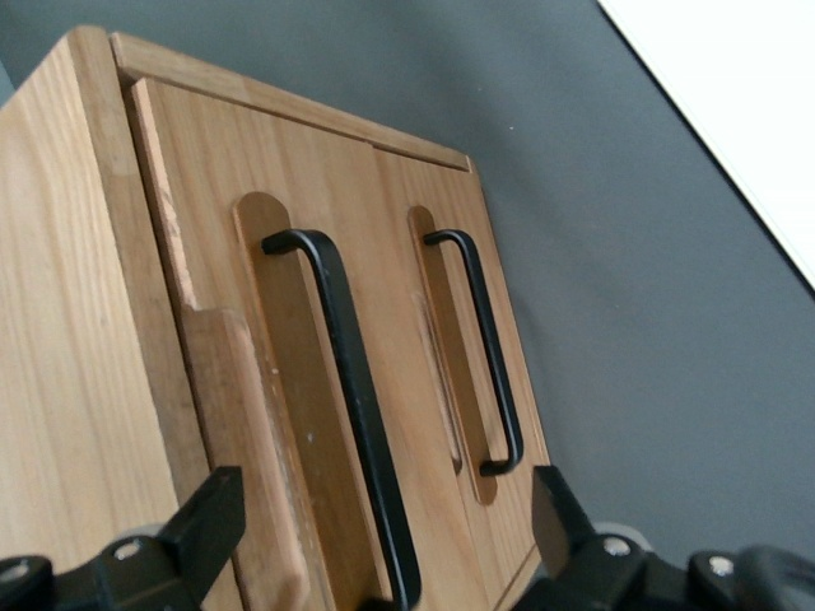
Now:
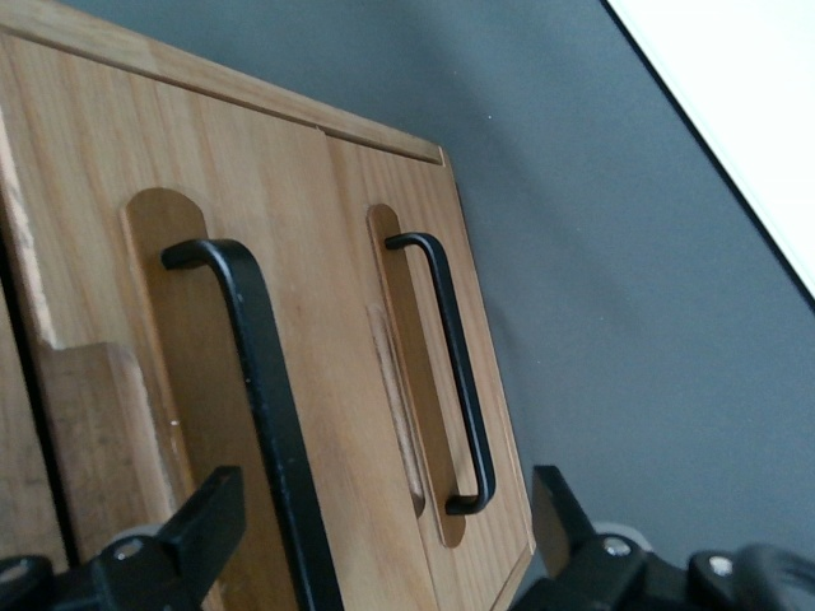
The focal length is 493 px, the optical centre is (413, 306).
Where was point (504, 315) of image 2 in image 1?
[528, 305]
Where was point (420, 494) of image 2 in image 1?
[457, 457]
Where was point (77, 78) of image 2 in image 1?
[200, 110]
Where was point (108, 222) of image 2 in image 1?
[224, 217]
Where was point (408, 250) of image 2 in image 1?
[442, 245]
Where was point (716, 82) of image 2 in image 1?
[715, 90]
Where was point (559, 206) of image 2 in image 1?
[576, 206]
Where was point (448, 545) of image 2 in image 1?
[483, 503]
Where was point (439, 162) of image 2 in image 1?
[467, 169]
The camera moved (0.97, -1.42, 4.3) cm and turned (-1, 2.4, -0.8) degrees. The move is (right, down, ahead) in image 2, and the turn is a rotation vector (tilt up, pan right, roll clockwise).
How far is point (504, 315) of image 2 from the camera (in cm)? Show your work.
Match in image 1: (528, 305)
Lens distortion: small
With the camera's turn undone = (528, 305) rotated by (1, -2.4, 0.8) degrees = (507, 298)
Disparity in y = 298 - 315 = -17 px
Pixels from centre = 298 - 306 = -8 px
Depth = (focal length × move down - pixels from centre × move ahead) / disparity = (493 × (-1.42) - (-8) × 4.3) / (-17) = (-700.06 - (-34.4)) / (-17) = -665.66 / (-17) = 39.2 cm
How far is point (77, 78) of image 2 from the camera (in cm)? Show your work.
Match in image 1: (200, 110)
Lens distortion: small
With the camera's turn undone = (200, 110) rotated by (1, -2.4, 0.8) degrees = (176, 93)
Disparity in x = 176 - 77 = 99 px
Pixels from centre = 176 - 413 = -237 px
Depth = (focal length × move right - pixels from centre × move ahead) / disparity = (493 × 0.97 - (-237) × 4.3) / 99 = (478.21 - (-1019.1)) / 99 = 1497.31 / 99 = 15.1 cm
